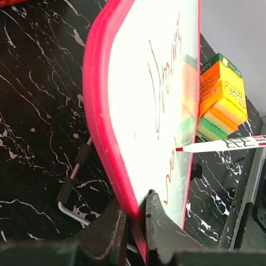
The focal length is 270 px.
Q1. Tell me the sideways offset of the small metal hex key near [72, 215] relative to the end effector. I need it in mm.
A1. 64 millimeters left

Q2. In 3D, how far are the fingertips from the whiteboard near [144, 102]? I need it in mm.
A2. approximately 55 millimeters

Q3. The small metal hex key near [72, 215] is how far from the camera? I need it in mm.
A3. approximately 265 millimeters

